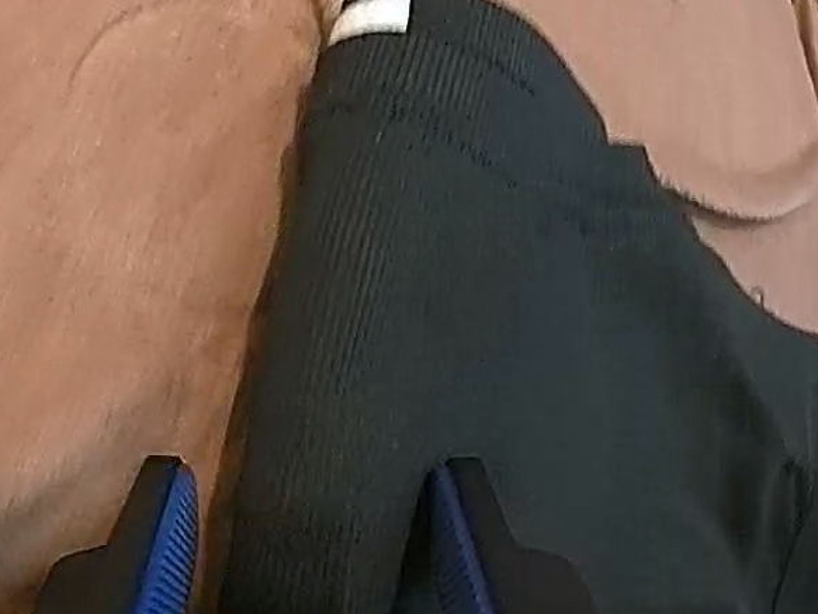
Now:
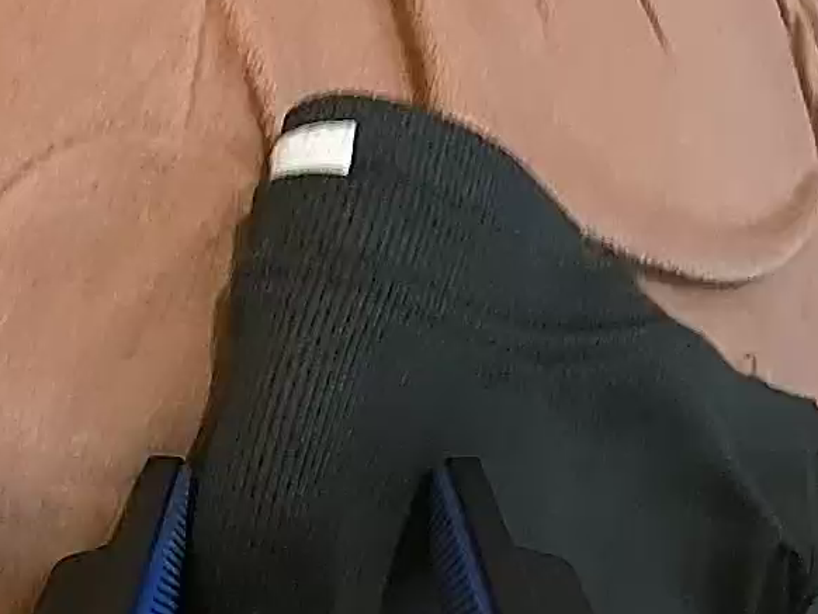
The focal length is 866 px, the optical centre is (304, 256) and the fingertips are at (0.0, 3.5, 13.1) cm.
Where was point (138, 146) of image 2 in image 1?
[213, 15]
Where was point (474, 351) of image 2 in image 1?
[517, 197]
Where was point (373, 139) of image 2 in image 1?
[426, 7]
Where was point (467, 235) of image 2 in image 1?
[509, 97]
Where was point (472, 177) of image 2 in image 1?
[513, 50]
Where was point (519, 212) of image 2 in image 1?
[553, 90]
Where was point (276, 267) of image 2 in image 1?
[343, 106]
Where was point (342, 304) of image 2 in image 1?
[403, 133]
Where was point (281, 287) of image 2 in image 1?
[348, 122]
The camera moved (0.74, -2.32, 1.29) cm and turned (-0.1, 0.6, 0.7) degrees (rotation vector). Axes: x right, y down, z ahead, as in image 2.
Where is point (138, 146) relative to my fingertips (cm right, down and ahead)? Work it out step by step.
Match in image 1: (213, 15)
Lens distortion: small
With the camera's turn undone = (213, 15) rotated by (0.1, -0.6, -0.7) degrees = (201, 14)
Parallax in y = 14 - 146 = -132 px
Pixels from centre = 14 - 256 = -242 px
Depth = (focal length * move down - pixels from centre * move ahead) / parallax = (866 * (-2.32) - (-242) * 1.29) / (-132) = (-2009.12 - (-312.18)) / (-132) = -1696.94 / (-132) = 12.9 cm
Right of the camera = (x - centre x) * depth / focal length = (138 - 304) * 12.9 / 866 = -2.5 cm
Down from the camera = (y - centre y) * depth / focal length = (146 - 256) * 12.9 / 866 = -1.6 cm
From the fingertips = (right, down, depth) - fingertips = (-2.5, -1.6, 12.9) - (0.0, 3.5, 13.1) = (-2.5, -5.1, -0.2) cm
Would closing now pinch that exact spot? no
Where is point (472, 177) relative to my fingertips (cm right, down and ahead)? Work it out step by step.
Match in image 1: (513, 50)
Lens distortion: small
With the camera's turn undone = (513, 50) rotated by (0.1, -0.6, -0.7) degrees = (501, 46)
Parallax in y = 46 - 177 = -131 px
Pixels from centre = 46 - 256 = -210 px
Depth = (focal length * move down - pixels from centre * move ahead) / parallax = (866 * (-2.32) - (-210) * 1.29) / (-131) = (-2009.12 - (-270.9)) / (-131) = -1738.22 / (-131) = 13.3 cm
Right of the camera = (x - centre x) * depth / focal length = (472 - 304) * 13.3 / 866 = 2.6 cm
Down from the camera = (y - centre y) * depth / focal length = (177 - 256) * 13.3 / 866 = -1.2 cm
From the fingertips = (right, down, depth) - fingertips = (2.6, -1.2, 13.3) - (0.0, 3.5, 13.1) = (2.6, -4.7, 0.2) cm
Would closing now pinch that exact spot? no
